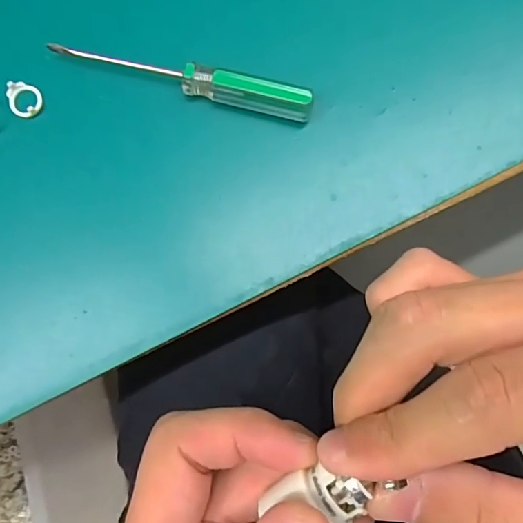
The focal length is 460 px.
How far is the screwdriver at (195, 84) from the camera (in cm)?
19.8
